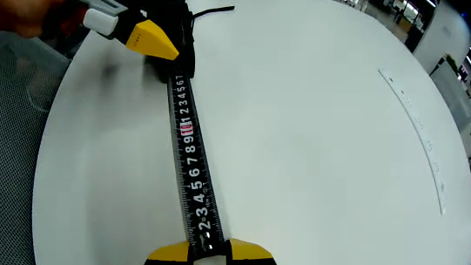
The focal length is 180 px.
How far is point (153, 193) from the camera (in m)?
0.142
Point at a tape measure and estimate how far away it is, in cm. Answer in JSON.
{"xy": [200, 211], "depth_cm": 11.9}
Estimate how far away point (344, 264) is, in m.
0.107
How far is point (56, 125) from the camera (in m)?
0.181
